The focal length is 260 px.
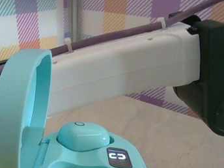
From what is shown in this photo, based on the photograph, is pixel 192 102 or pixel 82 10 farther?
pixel 82 10

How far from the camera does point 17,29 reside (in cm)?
78.0

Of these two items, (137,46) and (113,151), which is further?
(137,46)

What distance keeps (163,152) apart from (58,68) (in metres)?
0.437

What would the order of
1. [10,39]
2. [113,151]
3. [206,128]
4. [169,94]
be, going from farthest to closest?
[169,94], [10,39], [206,128], [113,151]

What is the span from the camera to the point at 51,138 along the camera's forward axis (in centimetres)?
9.9

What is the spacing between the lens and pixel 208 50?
0.779ft

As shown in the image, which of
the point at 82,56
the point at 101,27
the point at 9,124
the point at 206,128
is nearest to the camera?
the point at 9,124

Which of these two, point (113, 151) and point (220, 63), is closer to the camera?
point (113, 151)

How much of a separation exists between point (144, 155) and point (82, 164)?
1.700ft

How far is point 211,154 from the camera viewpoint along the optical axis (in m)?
0.603

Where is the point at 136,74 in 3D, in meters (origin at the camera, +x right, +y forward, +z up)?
(0.024, 0.253, 0.009)

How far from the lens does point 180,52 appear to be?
0.248 m

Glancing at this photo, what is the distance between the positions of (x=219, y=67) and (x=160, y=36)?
0.199 ft

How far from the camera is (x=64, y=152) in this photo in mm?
90

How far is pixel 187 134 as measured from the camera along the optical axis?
2.221 ft

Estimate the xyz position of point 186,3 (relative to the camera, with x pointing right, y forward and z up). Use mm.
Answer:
(210, 773, 228)

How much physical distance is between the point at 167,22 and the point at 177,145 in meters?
0.424

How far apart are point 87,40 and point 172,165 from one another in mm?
398

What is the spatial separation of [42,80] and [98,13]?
0.868 meters

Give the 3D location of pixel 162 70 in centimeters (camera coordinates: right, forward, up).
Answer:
(4.8, 25.4, 1.2)

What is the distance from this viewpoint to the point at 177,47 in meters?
0.247

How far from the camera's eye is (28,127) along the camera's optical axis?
0.337 ft
